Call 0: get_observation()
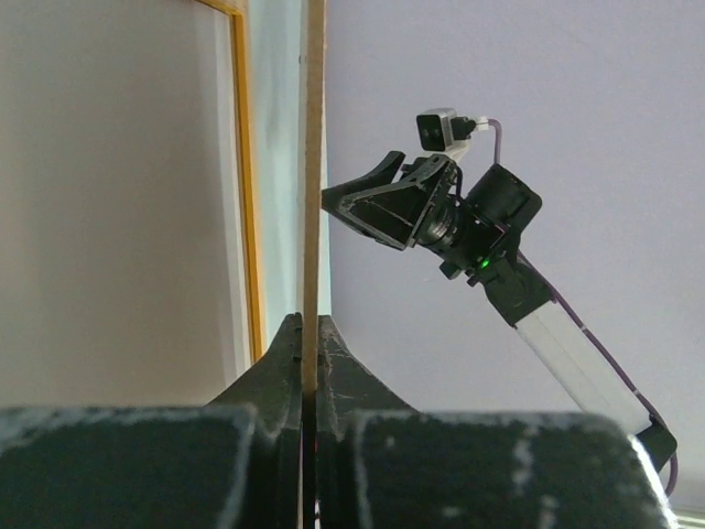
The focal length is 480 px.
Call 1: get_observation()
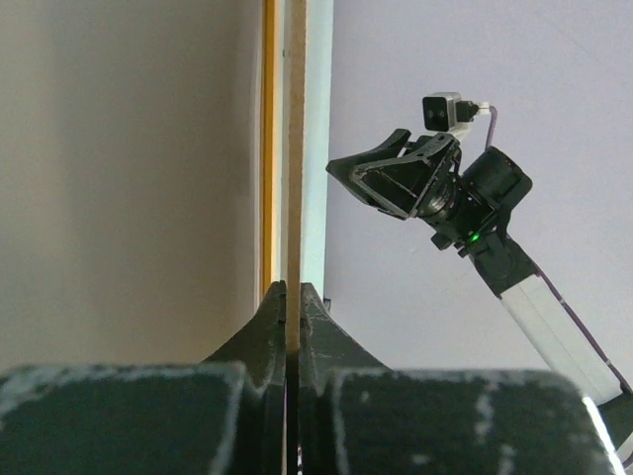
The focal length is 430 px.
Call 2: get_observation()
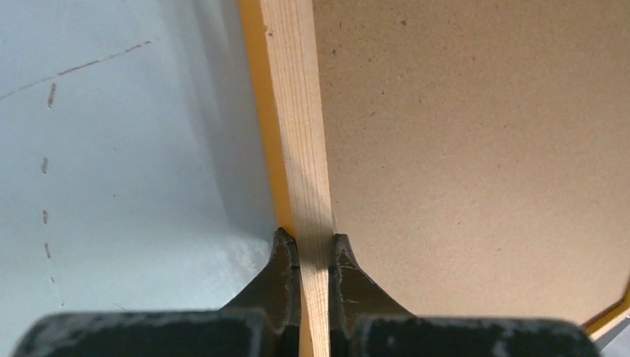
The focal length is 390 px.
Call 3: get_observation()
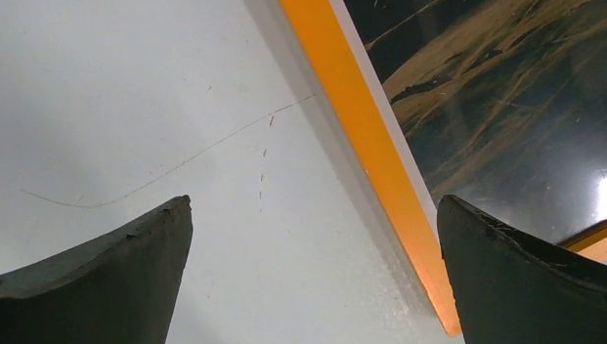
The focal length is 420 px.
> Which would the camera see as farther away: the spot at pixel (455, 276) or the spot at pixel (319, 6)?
Out of the spot at pixel (455, 276) and the spot at pixel (319, 6), the one further from the camera is the spot at pixel (319, 6).
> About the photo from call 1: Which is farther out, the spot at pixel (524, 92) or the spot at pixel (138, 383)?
Between the spot at pixel (524, 92) and the spot at pixel (138, 383), the object deeper in the scene is the spot at pixel (524, 92).
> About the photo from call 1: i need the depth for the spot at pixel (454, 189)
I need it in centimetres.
The image puts the spot at pixel (454, 189) at a depth of 49.3 cm.
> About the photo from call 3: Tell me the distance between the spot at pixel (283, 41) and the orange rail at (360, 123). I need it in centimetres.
Between the spot at pixel (283, 41) and the orange rail at (360, 123), the distance is 6.1 cm.
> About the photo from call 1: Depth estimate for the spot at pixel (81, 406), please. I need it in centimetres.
The spot at pixel (81, 406) lies at roughly 3.1 cm from the camera.
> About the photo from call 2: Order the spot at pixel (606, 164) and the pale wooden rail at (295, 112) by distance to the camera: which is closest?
Comparing the spot at pixel (606, 164) and the pale wooden rail at (295, 112), the smaller distance from the camera belongs to the pale wooden rail at (295, 112).
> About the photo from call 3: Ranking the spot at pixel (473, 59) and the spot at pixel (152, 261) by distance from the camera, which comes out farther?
Of the spot at pixel (473, 59) and the spot at pixel (152, 261), the one with the larger depth is the spot at pixel (473, 59).
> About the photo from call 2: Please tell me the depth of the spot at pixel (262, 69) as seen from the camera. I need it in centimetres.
From where the picture was taken, the spot at pixel (262, 69) is about 11.6 cm away.
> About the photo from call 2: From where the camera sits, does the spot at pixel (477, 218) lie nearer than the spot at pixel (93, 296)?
Nope.
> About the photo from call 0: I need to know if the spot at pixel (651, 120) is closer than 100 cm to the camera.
Yep.
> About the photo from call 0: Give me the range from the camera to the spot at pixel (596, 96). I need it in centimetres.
Along the camera's viewing axis, the spot at pixel (596, 96) is 72.3 cm out.
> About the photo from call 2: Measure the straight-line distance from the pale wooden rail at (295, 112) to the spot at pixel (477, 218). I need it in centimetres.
The direct distance between the pale wooden rail at (295, 112) and the spot at pixel (477, 218) works out to 13.4 cm.
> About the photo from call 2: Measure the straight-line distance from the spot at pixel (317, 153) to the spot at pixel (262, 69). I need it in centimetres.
The direct distance between the spot at pixel (317, 153) and the spot at pixel (262, 69) works out to 3.1 cm.
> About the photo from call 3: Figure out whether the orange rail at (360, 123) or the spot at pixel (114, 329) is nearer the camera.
Of the spot at pixel (114, 329) and the orange rail at (360, 123), the lower depth value goes to the spot at pixel (114, 329).
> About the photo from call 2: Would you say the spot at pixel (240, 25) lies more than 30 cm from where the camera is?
Nope.
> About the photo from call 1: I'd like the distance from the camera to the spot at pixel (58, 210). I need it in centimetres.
Looking through the camera, the spot at pixel (58, 210) is about 16.6 cm away.
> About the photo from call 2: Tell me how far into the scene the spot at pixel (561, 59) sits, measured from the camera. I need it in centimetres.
The spot at pixel (561, 59) lies at roughly 18.7 cm from the camera.
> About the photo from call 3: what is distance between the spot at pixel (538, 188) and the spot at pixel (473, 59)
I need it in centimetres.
A string stretched from the spot at pixel (538, 188) to the spot at pixel (473, 59) would measure 10.5 cm.
